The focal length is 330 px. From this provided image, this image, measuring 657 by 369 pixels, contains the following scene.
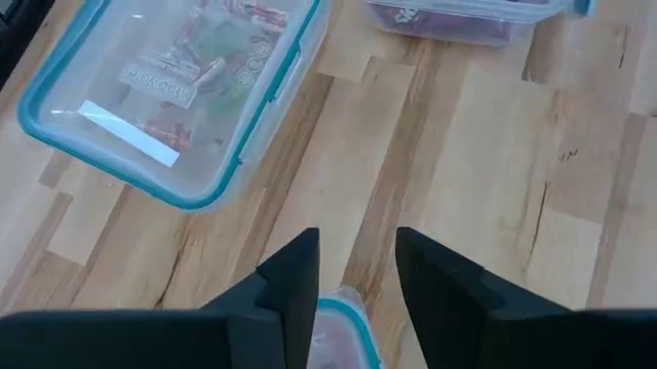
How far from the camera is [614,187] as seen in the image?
258mm

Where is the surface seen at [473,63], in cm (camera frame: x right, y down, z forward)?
(12.8, -11.2, 29.6)

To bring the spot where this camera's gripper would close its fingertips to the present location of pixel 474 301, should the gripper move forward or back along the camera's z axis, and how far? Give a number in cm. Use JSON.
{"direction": "back", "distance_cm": 4.8}

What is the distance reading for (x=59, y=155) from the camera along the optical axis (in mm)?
326

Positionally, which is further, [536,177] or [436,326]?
[536,177]

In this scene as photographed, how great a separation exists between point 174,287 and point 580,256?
327 millimetres

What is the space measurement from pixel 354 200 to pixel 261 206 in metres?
0.081

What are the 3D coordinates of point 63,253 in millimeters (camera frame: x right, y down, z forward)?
(-246, 61, 302)

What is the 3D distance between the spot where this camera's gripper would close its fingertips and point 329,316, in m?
0.104

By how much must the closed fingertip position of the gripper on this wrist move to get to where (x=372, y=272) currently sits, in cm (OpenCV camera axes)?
(2.2, 4.8, 15.6)

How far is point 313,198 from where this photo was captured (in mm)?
285

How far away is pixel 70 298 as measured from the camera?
291mm

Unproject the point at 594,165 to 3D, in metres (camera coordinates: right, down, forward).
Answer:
(0.211, -0.018, 0.264)

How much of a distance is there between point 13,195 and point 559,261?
492mm

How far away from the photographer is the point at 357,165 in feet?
0.943

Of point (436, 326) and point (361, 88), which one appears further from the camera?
point (361, 88)

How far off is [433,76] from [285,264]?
271 millimetres

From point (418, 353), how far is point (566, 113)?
231mm

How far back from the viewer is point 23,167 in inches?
12.92

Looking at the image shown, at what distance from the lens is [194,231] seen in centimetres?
29.1

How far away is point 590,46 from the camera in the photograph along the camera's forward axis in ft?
0.941

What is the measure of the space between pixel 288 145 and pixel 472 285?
24.9cm

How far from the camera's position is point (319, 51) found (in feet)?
1.042

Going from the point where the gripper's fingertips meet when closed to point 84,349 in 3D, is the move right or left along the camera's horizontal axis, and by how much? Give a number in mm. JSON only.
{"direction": "left", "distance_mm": 36}
